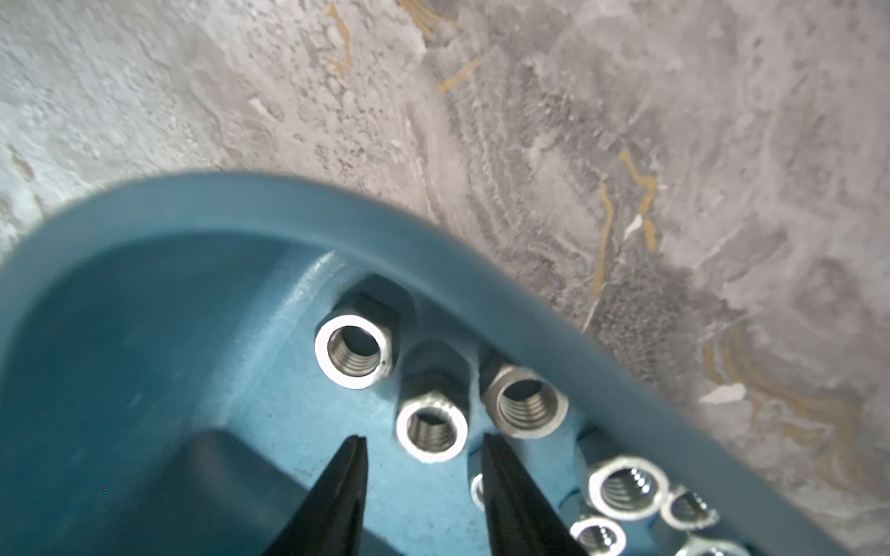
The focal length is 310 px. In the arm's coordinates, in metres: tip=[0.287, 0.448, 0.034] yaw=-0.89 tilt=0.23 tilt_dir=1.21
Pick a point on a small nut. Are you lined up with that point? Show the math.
Small nut: at (431, 420)
Where the gripper would land: (430, 445)
Offset right in the image ≈ 0.000 m
Offset up in the image ≈ 0.004 m
Image right, in the arm's axes = (cos(yaw), sin(yaw)) = (cos(-0.89), sin(-0.89)) = (0.629, -0.777)
Image up, in the arm's axes = (-sin(yaw), cos(yaw)) = (0.777, 0.629)
Move = offset right * image right + offset up * image up = 0.000 * (0.629, -0.777) + 0.004 * (0.777, 0.629) = (0.003, 0.003) m
Goal = tip + move = (0.287, 0.448) + (0.003, 0.003) = (0.290, 0.451) m
Distance to move = sqrt(0.003^2 + 0.003^2) = 0.004 m
Lined up (within 0.02 m)? 0.004 < 0.02, so yes
